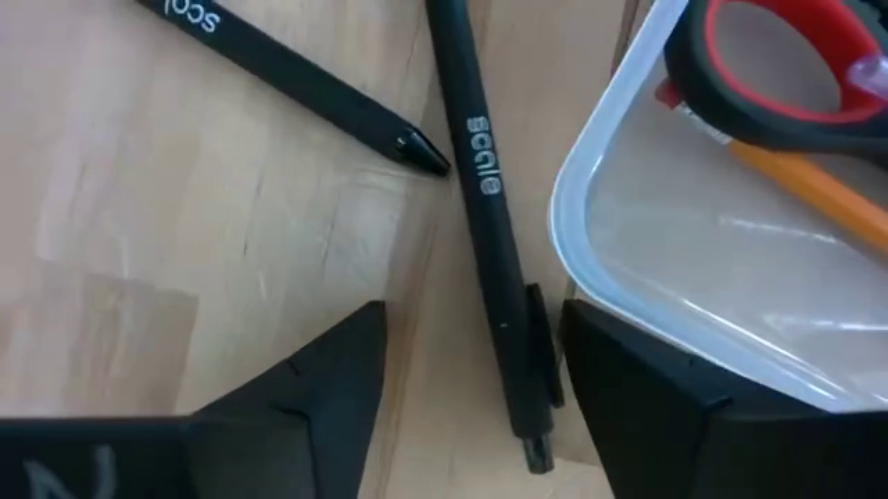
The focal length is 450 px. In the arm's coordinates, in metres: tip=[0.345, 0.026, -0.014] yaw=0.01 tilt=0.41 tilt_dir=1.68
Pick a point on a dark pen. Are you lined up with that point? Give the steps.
Dark pen: pixel (484, 208)
Where the gripper would land: (485, 325)
Offset right in the picture ≈ -0.001 m
Offset up in the picture ≈ 0.026 m
Picture right, in the arm's axes = (cos(yaw), sin(yaw)) = (cos(0.01), sin(0.01)) = (1.000, 0.010)
Picture up, in the arm's axes = (-sin(yaw), cos(yaw)) = (-0.010, 1.000)
Move = offset right × picture right + offset up × picture up = -0.001 × (1.000, 0.010) + 0.026 × (-0.010, 1.000) = (-0.001, 0.026) m
New position = tip + move = (0.345, 0.026) + (-0.001, 0.026) = (0.344, 0.052) m
Length of the move = √((-0.001)² + 0.026²) = 0.026 m
Lined up (within 0.02 m)? 0.026 ≥ 0.02, so no
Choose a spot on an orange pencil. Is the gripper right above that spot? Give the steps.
Orange pencil: pixel (813, 187)
Where the gripper would land: (485, 325)
Offset right in the picture ≈ 0.071 m
Offset up in the picture ≈ 0.031 m
Picture right, in the arm's axes = (cos(yaw), sin(yaw)) = (cos(0.01), sin(0.01)) = (1.000, 0.010)
Picture up, in the arm's axes = (-sin(yaw), cos(yaw)) = (-0.010, 1.000)
Move = offset right × picture right + offset up × picture up = 0.071 × (1.000, 0.010) + 0.031 × (-0.010, 1.000) = (0.071, 0.032) m
New position = tip + move = (0.345, 0.026) + (0.071, 0.032) = (0.416, 0.058) m
Length of the move = √(0.071² + 0.032²) = 0.078 m
Lined up (within 0.02 m)? 0.078 ≥ 0.02, so no
